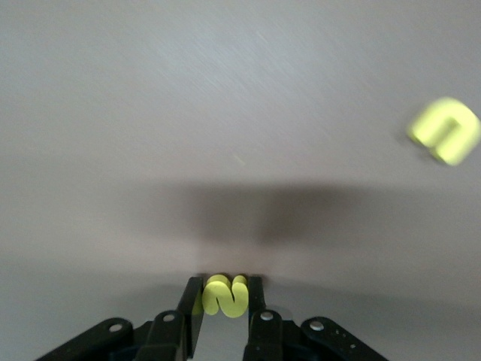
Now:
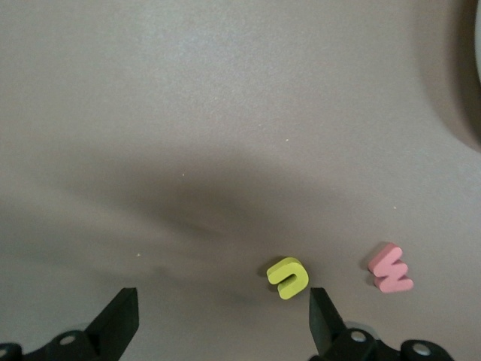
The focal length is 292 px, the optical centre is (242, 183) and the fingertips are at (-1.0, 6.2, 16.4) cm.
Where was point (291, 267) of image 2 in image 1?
[446, 110]
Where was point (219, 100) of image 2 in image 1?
out of view
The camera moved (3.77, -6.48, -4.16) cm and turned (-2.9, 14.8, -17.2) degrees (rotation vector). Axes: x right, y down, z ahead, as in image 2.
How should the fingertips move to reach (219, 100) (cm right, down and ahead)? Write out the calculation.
In image 1: out of view, so can't triangulate
Depth by eye ≈ 17.3 cm
Right of the camera = (x - centre x) * depth / focal length = (219 - 242) * 17.3 / 292 = -1.4 cm
Down from the camera = (y - centre y) * depth / focal length = (100 - 183) * 17.3 / 292 = -4.9 cm
From the fingertips = (right, down, depth) - fingertips = (-1.4, -4.9, 17.3) - (-1.0, 6.2, 16.4) = (-0.4, -11.1, 0.9) cm
Between the fingers? no
